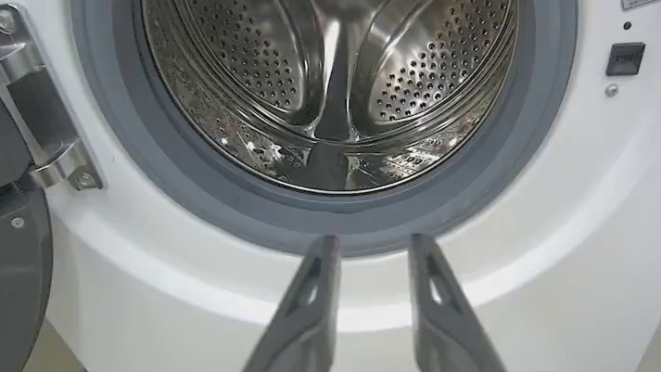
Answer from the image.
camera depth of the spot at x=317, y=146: 0.769 metres
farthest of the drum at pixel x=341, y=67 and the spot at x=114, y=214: the drum at pixel x=341, y=67
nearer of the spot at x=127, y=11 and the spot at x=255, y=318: the spot at x=127, y=11
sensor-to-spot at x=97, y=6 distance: 0.316 metres
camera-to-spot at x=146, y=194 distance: 0.396 metres
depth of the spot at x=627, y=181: 0.329 metres
